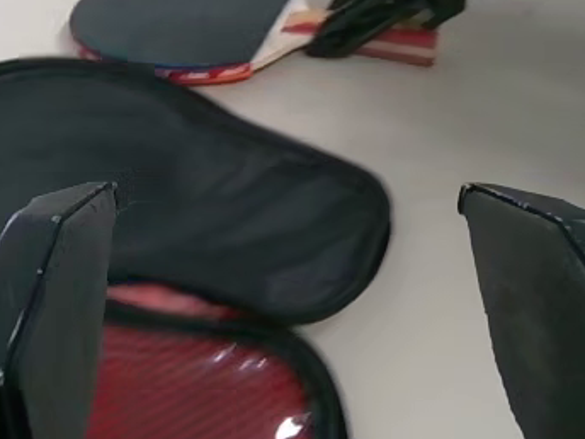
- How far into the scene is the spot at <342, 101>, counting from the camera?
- about 40.4 centimeters
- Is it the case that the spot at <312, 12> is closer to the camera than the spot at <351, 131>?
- no
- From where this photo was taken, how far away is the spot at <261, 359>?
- about 24.8 centimeters
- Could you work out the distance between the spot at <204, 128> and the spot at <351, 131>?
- about 8.3 centimeters
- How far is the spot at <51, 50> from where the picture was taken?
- about 46.2 centimeters
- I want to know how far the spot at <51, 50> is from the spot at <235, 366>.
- about 31.6 centimeters
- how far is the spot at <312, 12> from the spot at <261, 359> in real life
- about 29.5 centimeters
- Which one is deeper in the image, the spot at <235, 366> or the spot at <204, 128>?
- the spot at <204, 128>
